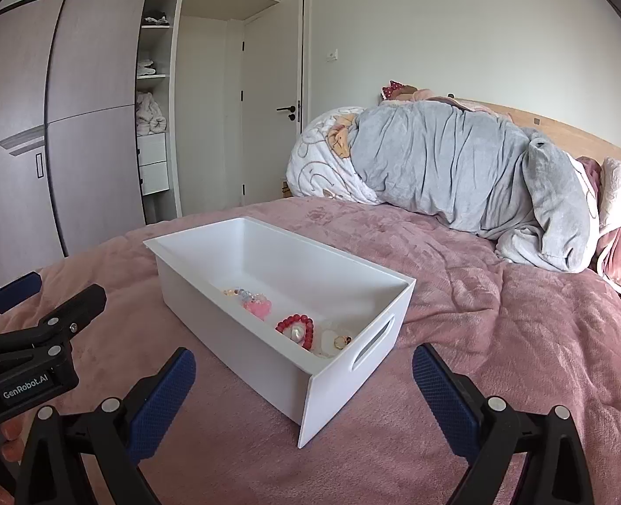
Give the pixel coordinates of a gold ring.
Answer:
[337, 342]

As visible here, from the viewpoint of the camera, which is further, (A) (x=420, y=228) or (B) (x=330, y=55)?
(B) (x=330, y=55)

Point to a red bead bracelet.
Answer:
[295,327]

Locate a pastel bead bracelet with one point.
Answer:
(242, 293)

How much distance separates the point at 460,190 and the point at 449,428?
0.783 metres

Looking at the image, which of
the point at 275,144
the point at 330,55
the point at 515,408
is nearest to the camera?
the point at 515,408

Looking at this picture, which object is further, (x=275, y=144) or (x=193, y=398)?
(x=275, y=144)

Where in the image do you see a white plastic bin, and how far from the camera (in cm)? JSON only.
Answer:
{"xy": [261, 360], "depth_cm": 19.5}

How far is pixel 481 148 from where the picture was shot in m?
0.643

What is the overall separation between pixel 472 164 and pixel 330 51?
4.667 ft

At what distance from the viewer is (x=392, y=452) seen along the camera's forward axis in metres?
0.168

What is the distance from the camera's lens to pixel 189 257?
367 millimetres

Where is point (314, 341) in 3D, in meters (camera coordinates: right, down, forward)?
(0.006, 0.108, 0.316)

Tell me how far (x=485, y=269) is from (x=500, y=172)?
0.333 metres

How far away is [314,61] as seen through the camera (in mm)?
1591

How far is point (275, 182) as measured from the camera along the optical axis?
2.202 m

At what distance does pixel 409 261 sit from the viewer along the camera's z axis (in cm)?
52.7

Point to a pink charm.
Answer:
(258,308)

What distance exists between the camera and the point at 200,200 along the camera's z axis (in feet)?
7.694

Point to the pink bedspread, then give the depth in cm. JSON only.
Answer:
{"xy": [480, 351], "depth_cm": 27.3}

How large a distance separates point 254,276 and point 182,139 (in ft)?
6.967

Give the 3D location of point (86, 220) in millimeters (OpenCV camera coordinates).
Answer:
(-1317, -218, 1182)

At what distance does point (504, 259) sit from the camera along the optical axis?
0.569 m
